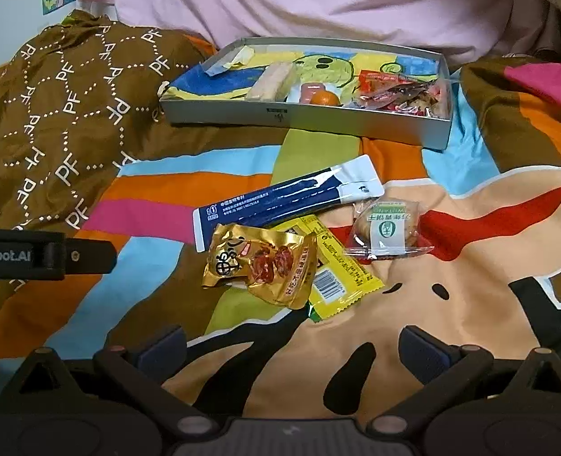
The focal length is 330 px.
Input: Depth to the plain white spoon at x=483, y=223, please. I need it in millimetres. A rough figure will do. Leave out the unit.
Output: No plain white spoon in view.
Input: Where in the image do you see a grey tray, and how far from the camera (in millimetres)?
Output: x=290, y=117, 343 millimetres
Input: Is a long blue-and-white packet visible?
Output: Yes.
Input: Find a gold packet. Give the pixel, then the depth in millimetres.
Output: x=263, y=263, 252 millimetres
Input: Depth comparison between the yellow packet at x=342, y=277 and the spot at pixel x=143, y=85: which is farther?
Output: spot at pixel x=143, y=85
